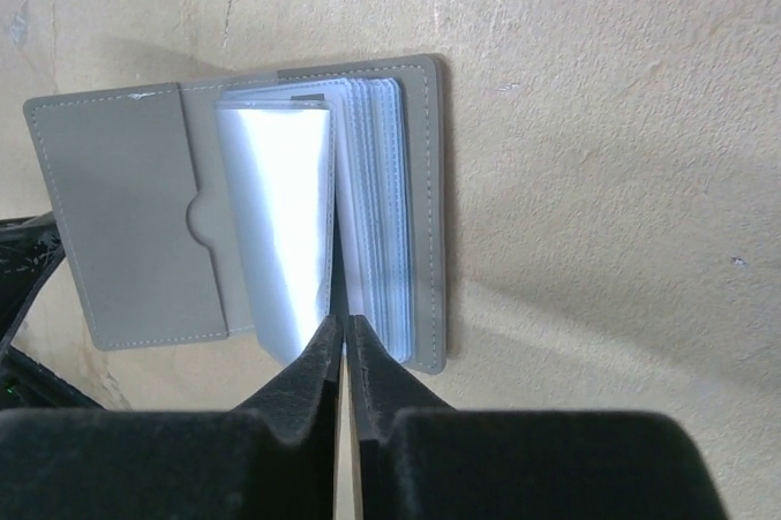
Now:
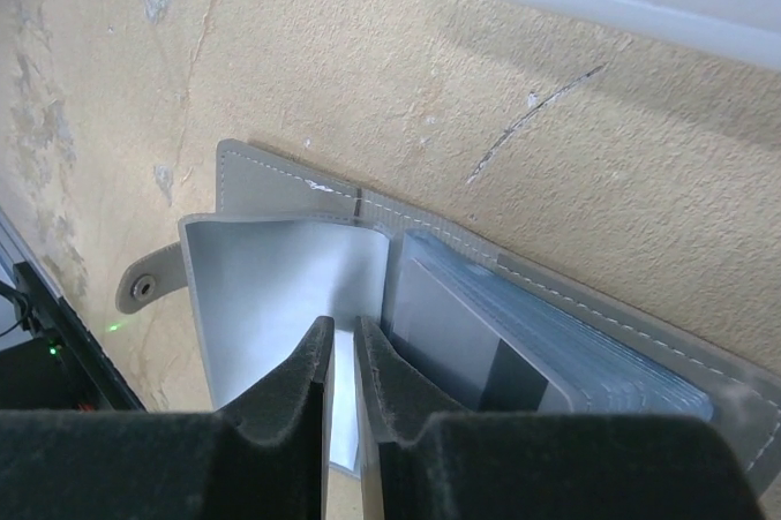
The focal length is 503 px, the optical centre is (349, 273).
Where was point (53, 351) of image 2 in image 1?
[10, 390]
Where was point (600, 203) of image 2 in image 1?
[283, 16]
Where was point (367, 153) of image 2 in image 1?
[170, 61]
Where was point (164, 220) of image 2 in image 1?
hidden
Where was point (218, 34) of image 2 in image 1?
[63, 30]
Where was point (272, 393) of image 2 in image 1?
on the gripper
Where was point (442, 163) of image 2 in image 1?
[208, 41]
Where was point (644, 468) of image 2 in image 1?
on the gripper
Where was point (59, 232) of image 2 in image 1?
out of view
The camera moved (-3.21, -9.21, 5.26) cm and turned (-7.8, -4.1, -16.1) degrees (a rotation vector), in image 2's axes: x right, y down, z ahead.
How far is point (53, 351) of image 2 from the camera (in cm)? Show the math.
Same point in image 1: (10, 390)
Lens distortion: small
With the camera's turn undone = (10, 390) rotated by (7.8, 4.1, 16.1) degrees = (54, 229)
Shift in y = 229 - 351 = -122 px
Pixels from centre = 229 - 273 = -44 px
Depth = (focal length · move down - pixels from centre · move ahead) / shift = (503 · (-9.21) - (-44) · 5.26) / (-122) = (-4632.63 - (-231.44)) / (-122) = -4401.19 / (-122) = 36.1 cm
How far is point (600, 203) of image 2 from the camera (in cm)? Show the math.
Same point in image 1: (283, 16)
Lens distortion: small
With the camera's turn undone = (283, 16) rotated by (7.8, 4.1, 16.1) degrees = (405, -80)
Shift in y = -80 - 203 = -283 px
Pixels from centre = -80 - 273 = -353 px
Depth = (focal length · move down - pixels from centre · move ahead) / shift = (503 · (-9.21) - (-353) · 5.26) / (-283) = (-4632.63 - (-1856.78)) / (-283) = -2775.85 / (-283) = 9.8 cm
